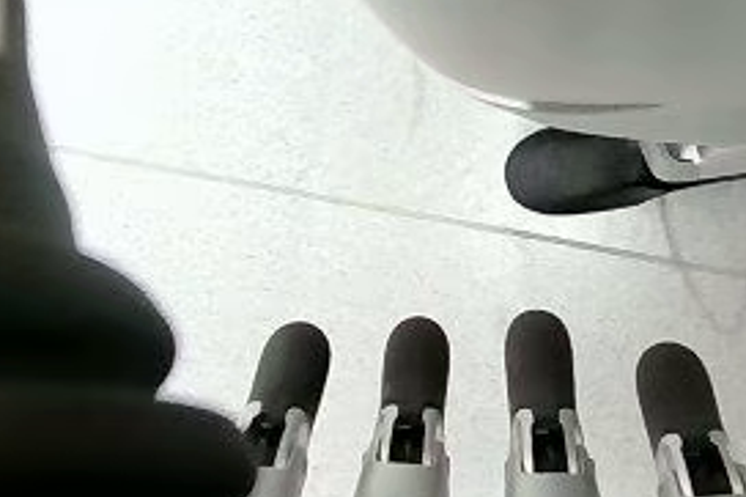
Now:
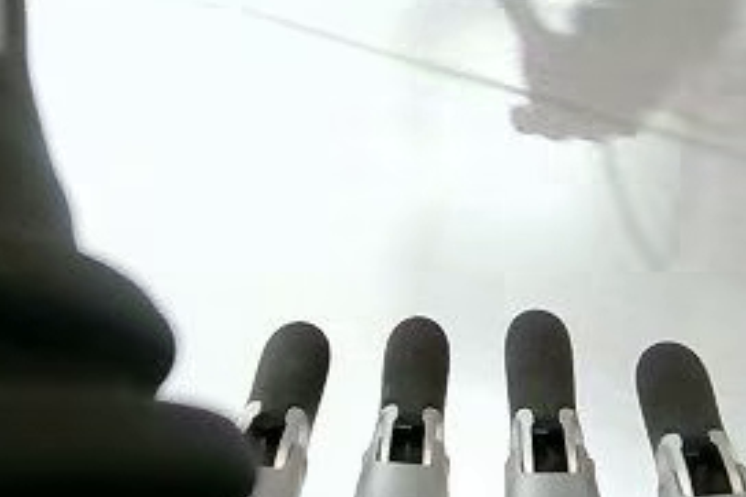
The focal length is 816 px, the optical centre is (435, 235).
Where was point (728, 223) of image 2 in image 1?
[725, 339]
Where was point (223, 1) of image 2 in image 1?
[227, 178]
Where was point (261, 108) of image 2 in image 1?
[270, 271]
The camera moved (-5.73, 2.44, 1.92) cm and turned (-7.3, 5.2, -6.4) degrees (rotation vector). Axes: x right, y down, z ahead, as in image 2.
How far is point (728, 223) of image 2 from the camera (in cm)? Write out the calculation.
In image 1: (725, 339)
Lens distortion: small
Corrected for the turn = (725, 339) rotated by (7.3, -5.2, 6.4) degrees = (634, 260)
Disparity in x = 634 - 728 = -94 px
Pixels from centre = 634 - 435 = 199 px
Depth = (focal length * move right - pixels from centre * move ahead) / disparity = (816 * (-5.73) - 199 * 1.92) / (-94) = (-4675.68 - 382.08) / (-94) = -5057.76 / (-94) = 53.8 cm
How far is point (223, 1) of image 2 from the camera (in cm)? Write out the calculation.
In image 1: (227, 178)
Lens distortion: small
Corrected for the turn = (227, 178) rotated by (7.3, -5.2, 6.4) degrees = (155, 41)
Disparity in x = 155 - 223 = -68 px
Pixels from centre = 155 - 435 = -280 px
Depth = (focal length * move right - pixels from centre * move ahead) / disparity = (816 * (-5.73) - (-280) * 1.92) / (-68) = (-4675.68 - (-537.6)) / (-68) = -4138.08 / (-68) = 60.9 cm
